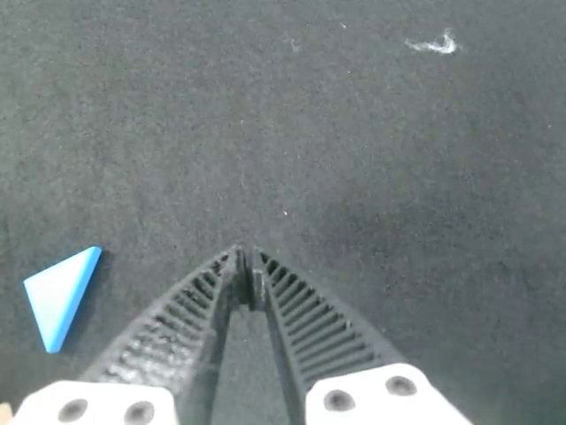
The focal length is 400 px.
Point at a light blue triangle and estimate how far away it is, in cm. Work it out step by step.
Location: (61, 295)
Endpoints: (25, 279), (80, 302)
Apparent span = sqrt((80 - 25)**2 + (302 - 279)**2) = 60 px
True span ~ 2.6 cm
Distance from the camera = focal length * true span / apparent span = 400 * 2.6 / 60 = 17.3 cm
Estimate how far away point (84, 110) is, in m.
0.200
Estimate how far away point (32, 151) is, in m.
0.197
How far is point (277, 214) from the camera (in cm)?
18.2
